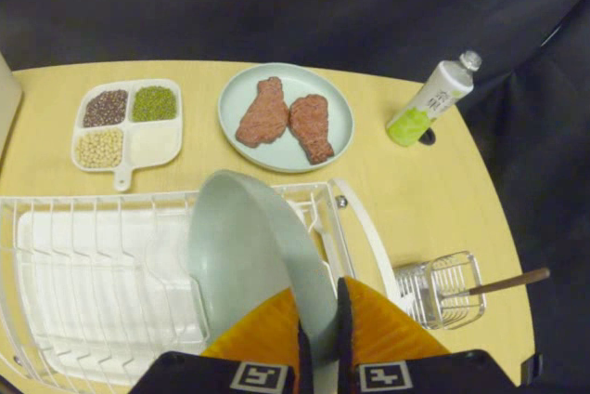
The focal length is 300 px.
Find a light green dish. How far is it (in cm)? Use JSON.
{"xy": [278, 156], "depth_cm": 41.7}
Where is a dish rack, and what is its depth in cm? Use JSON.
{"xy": [97, 295], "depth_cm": 22.6}
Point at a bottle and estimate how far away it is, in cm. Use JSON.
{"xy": [448, 85], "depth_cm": 37.3}
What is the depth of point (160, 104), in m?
0.388
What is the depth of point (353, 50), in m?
0.634
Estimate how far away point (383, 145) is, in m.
0.502
